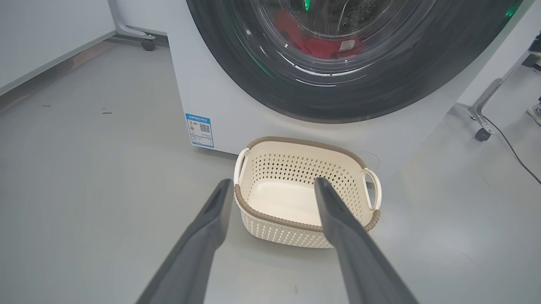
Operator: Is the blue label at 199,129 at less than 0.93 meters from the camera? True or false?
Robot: true
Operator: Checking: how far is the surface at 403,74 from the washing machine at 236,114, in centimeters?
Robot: 29 centimeters
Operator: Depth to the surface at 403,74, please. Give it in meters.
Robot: 0.31 meters
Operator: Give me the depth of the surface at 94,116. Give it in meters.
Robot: 0.54 meters
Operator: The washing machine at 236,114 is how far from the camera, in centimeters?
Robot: 41 centimeters
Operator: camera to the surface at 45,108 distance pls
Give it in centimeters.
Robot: 53 centimeters
